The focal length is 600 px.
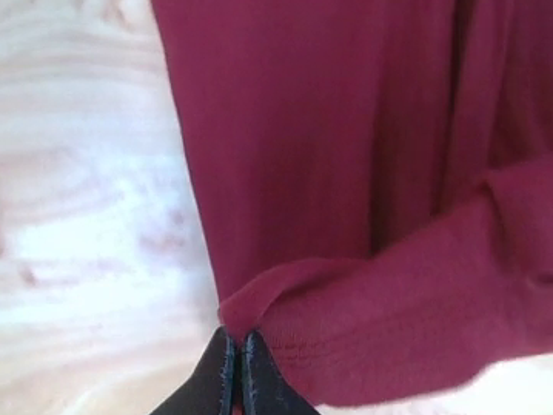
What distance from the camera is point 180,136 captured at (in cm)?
27.2

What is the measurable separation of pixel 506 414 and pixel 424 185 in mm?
132

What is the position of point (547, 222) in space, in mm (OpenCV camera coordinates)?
(77, 5, 175)

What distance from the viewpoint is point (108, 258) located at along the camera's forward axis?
280 mm

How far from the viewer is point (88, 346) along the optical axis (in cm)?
28.7

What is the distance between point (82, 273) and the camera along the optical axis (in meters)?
0.281

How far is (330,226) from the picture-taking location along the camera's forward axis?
270 mm

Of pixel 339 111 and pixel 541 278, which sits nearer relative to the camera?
pixel 541 278

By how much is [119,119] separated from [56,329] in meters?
0.106

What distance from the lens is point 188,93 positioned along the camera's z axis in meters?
0.267

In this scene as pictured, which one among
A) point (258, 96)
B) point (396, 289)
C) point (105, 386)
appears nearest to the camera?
point (396, 289)

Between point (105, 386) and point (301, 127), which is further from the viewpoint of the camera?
point (105, 386)

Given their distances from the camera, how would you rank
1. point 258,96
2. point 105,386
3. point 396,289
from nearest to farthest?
point 396,289 < point 258,96 < point 105,386

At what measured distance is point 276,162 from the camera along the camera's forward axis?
0.888 feet

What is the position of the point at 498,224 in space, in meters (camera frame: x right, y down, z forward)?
(0.063, 0.005, 0.176)

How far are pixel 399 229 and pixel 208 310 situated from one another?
0.098m

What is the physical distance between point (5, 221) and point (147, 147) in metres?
0.076

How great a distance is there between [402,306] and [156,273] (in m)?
0.148

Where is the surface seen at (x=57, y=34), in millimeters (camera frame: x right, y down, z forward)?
(-95, -74, 262)

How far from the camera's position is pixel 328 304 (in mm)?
161

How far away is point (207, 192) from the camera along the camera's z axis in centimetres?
27.3

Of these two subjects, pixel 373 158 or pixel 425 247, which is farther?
pixel 373 158

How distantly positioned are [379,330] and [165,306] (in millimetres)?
145
